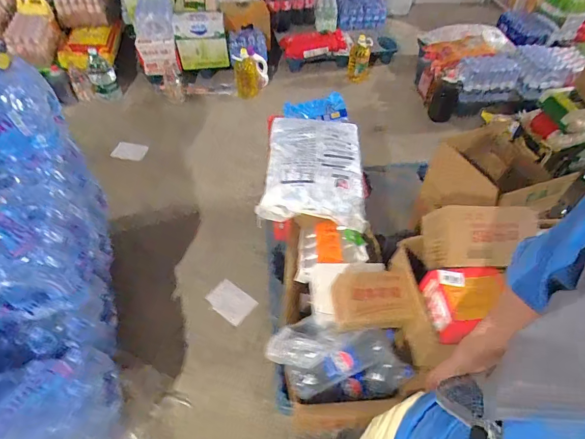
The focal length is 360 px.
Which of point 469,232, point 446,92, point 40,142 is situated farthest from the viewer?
point 446,92

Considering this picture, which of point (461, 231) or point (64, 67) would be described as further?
point (64, 67)

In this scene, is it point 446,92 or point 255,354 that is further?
point 446,92

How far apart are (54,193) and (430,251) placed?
46.54 inches

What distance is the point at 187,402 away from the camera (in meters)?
1.403

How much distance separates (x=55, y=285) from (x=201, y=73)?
1.965 metres

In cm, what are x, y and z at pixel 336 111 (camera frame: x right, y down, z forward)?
(20.0, -47.8, 157.0)

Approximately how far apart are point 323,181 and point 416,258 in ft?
1.417

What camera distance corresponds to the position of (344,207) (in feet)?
4.164

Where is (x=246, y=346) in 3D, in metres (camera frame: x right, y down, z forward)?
(-0.200, 0.560, 1.579)

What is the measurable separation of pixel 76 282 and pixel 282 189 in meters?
0.714

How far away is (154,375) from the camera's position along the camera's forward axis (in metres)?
1.403

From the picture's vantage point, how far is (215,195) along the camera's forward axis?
6.770ft

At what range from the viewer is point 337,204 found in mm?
1268

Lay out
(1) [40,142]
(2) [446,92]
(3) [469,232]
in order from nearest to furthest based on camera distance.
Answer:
(3) [469,232] → (1) [40,142] → (2) [446,92]

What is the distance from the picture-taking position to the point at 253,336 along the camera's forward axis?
1599mm

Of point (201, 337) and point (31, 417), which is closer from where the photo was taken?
point (31, 417)

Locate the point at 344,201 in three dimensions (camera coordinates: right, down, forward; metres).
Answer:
(0.192, -0.065, 1.277)

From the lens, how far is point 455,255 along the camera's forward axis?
0.918m

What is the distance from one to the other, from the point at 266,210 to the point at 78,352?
71.8 centimetres

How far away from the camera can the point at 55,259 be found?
1.046 m

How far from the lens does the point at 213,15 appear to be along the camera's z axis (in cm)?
235.8

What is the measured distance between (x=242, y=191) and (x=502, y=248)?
1412 millimetres
